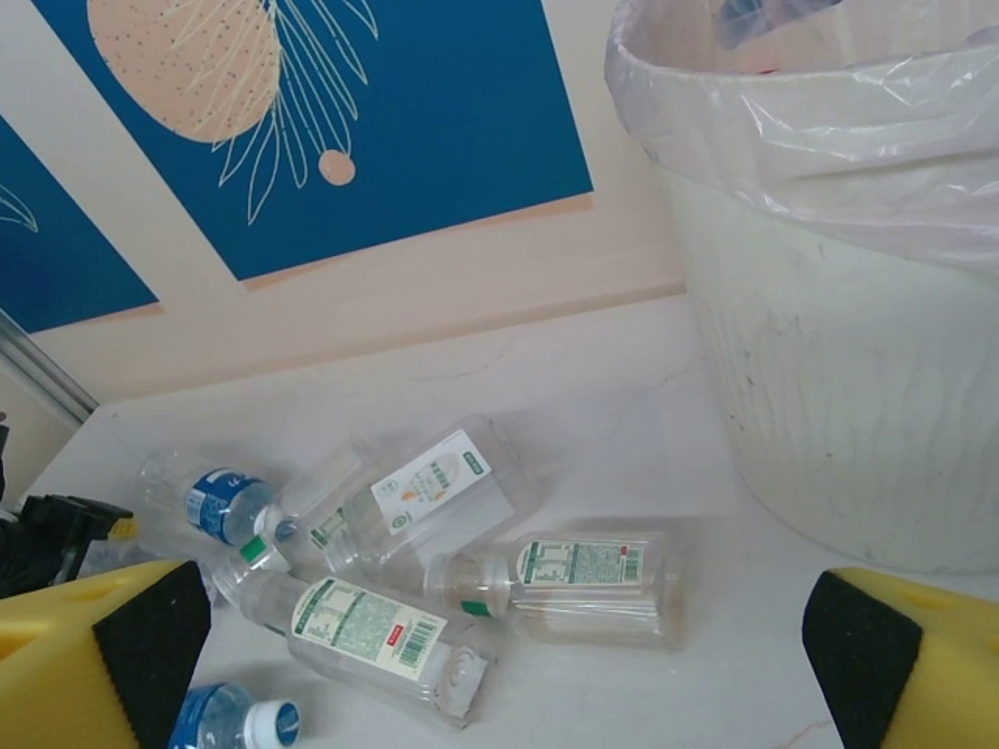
What horizontal-and-vertical displacement aligns the gripper with the white-labelled bottle @ (376, 638)?
left 7.5 centimeters, down 23.5 centimeters

How big is the sideways gap from the hand to the white-and-green label @ (550, 562), and which way?
right 2.9 centimeters

Along the gripper's forward direction, how far do the fingertips have left to the white-labelled bottle @ (376, 638)?
approximately 18.7 centimeters

Tool tip moves 28 centimeters along its heading. Still short of the white-and-green label @ (550, 562) afterwards? Reply YES or NO.
NO

